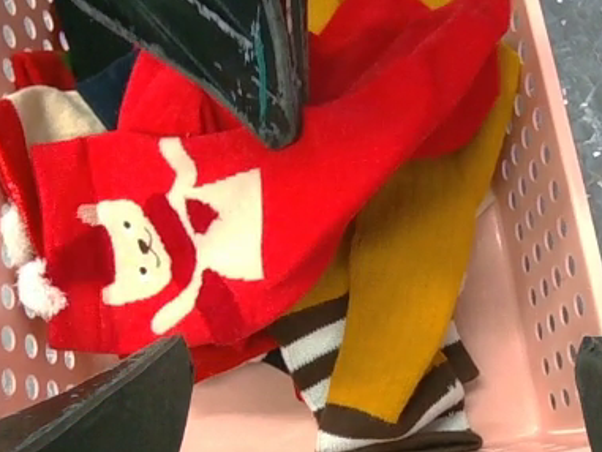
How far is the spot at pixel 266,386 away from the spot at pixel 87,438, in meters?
~0.198 meters
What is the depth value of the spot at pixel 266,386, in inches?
~11.6 inches
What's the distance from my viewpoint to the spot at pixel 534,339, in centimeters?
~28.2 centimeters
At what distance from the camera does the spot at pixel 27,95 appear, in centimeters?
~27.2 centimeters
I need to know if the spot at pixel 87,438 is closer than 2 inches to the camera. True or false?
false
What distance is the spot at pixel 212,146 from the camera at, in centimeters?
~23.0 centimeters
